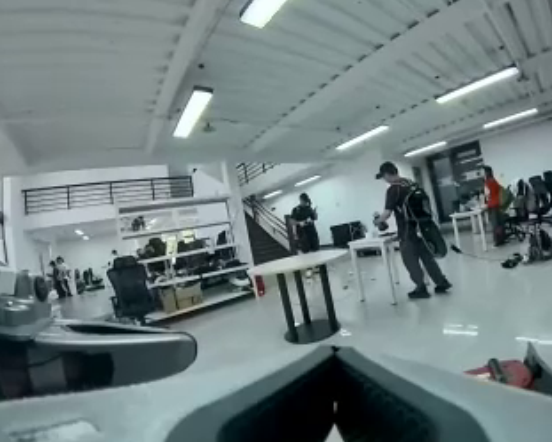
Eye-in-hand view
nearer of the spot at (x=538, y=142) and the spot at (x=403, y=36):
spot at (x=403, y=36)
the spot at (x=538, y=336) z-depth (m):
1.2
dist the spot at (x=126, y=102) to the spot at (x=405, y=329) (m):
3.9
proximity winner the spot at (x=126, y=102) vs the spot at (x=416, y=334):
spot at (x=416, y=334)
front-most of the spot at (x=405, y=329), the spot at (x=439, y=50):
spot at (x=405, y=329)
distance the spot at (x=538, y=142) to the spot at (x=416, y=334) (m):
4.7
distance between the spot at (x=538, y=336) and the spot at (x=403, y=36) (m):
3.0
